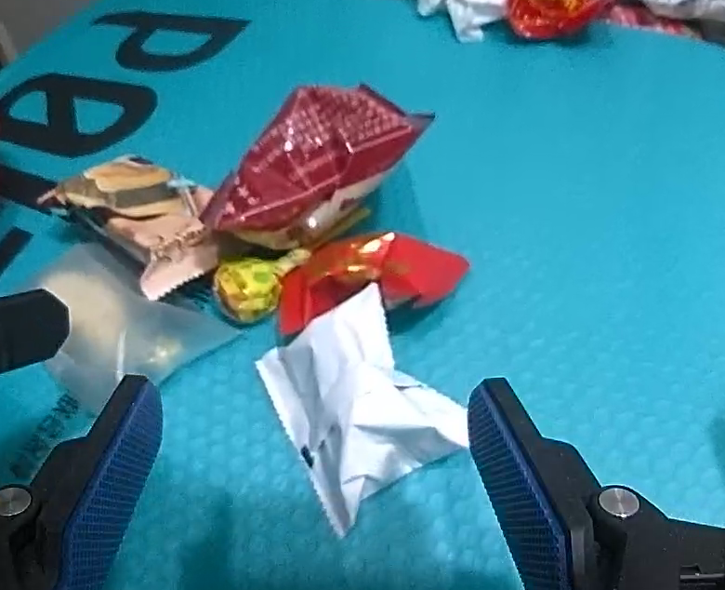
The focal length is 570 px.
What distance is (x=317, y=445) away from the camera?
0.189 meters

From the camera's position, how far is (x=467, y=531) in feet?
0.567

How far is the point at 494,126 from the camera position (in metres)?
0.290

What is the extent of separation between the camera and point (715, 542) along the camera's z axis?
0.074 m

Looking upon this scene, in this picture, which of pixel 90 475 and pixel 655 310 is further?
pixel 655 310

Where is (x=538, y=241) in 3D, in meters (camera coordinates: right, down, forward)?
(0.077, -0.022, 0.240)

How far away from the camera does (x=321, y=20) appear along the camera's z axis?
383mm

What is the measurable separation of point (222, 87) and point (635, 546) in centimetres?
34.7

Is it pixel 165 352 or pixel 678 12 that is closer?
pixel 165 352

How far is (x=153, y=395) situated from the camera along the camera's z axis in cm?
11.2

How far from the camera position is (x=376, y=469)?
0.176 metres

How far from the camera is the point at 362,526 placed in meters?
0.179

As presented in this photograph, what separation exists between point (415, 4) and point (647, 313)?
287 mm

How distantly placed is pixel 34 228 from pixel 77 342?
12.9 centimetres

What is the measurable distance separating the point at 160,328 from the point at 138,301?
14 mm

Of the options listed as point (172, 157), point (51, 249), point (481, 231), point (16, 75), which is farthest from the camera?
point (16, 75)

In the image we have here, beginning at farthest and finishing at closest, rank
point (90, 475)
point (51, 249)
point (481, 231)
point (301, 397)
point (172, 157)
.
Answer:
1. point (172, 157)
2. point (51, 249)
3. point (481, 231)
4. point (301, 397)
5. point (90, 475)

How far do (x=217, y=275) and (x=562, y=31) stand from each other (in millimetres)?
270

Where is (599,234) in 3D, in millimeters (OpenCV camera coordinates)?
(105, -25, 237)

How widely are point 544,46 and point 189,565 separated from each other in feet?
1.135

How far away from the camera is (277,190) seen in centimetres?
21.1

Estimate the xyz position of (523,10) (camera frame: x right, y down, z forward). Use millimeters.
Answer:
(108, -180, 327)

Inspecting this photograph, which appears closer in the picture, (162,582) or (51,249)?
(162,582)
